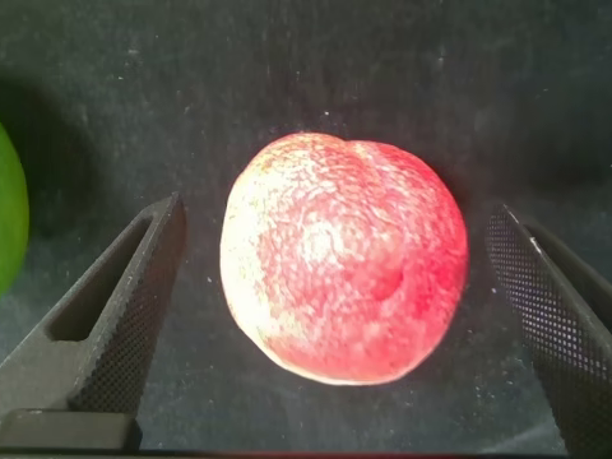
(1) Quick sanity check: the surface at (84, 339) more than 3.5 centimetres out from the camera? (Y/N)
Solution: Y
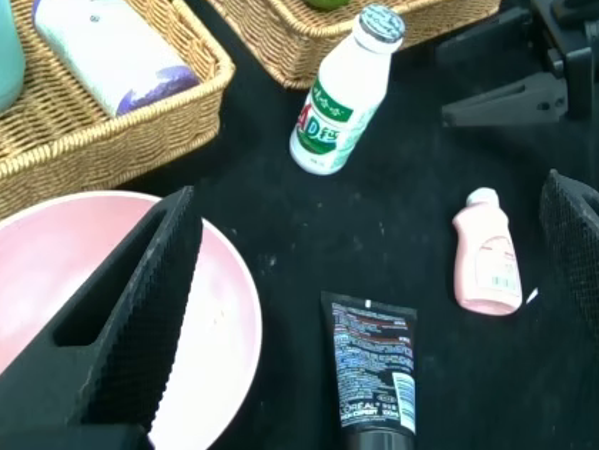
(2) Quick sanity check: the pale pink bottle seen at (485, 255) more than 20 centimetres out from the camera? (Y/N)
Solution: Y
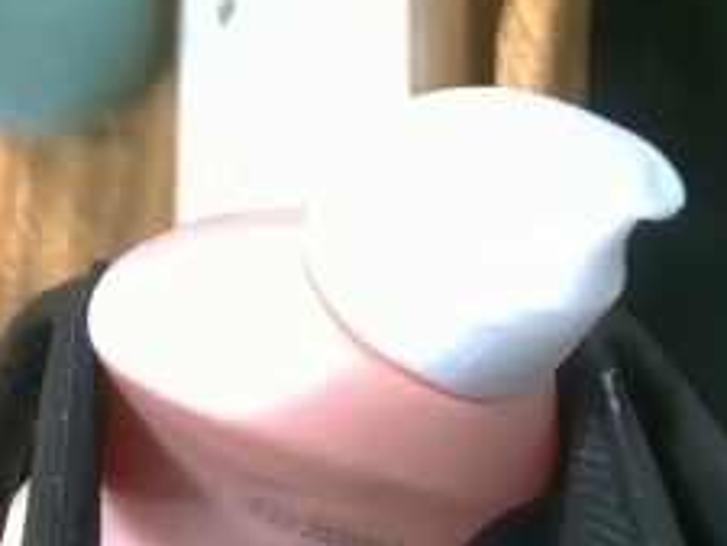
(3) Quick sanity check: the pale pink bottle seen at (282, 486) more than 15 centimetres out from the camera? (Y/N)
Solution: N
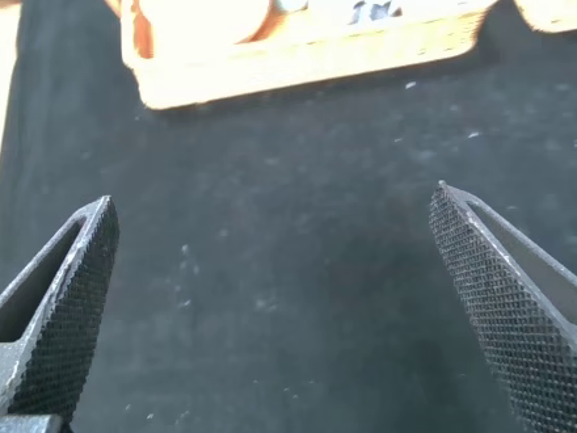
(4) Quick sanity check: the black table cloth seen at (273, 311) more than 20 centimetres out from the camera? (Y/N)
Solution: Y
